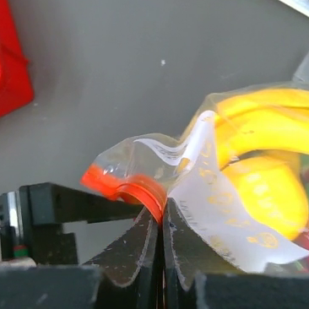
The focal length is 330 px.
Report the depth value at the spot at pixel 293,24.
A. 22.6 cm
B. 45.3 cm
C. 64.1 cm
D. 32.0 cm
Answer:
D.
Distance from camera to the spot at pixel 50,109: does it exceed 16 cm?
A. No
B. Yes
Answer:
B.
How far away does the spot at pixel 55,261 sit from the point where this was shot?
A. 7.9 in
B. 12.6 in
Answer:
A.
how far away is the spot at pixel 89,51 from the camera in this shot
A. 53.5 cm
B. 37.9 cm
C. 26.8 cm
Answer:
B.
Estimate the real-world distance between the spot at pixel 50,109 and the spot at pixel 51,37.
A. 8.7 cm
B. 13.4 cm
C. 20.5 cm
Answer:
A.
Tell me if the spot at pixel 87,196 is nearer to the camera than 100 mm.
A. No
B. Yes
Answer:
A.
